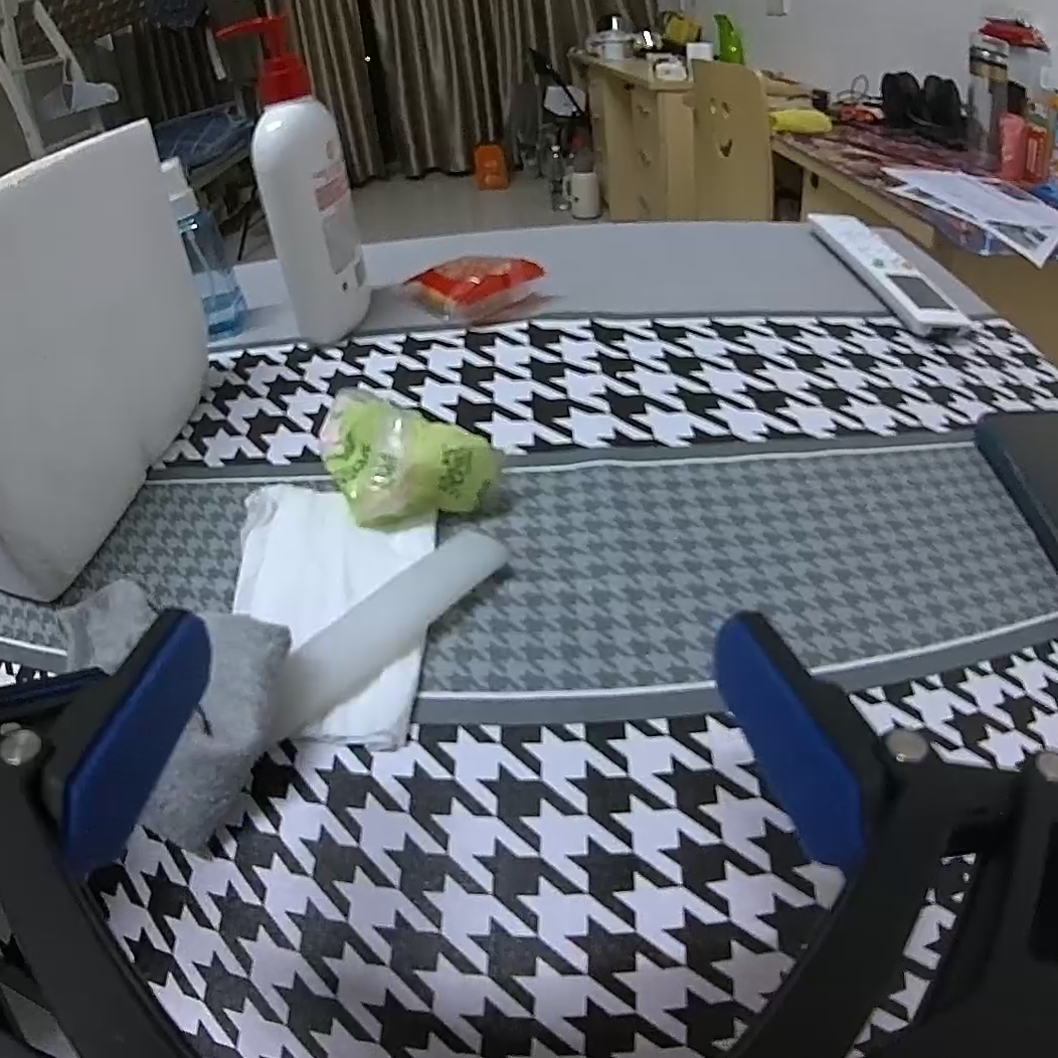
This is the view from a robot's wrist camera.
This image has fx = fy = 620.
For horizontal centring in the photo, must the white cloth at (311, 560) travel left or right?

Right

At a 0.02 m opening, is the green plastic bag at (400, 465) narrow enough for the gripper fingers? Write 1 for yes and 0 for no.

0

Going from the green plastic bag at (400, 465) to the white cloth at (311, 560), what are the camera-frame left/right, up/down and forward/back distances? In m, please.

Left 0.033 m, down 0.035 m, back 0.003 m

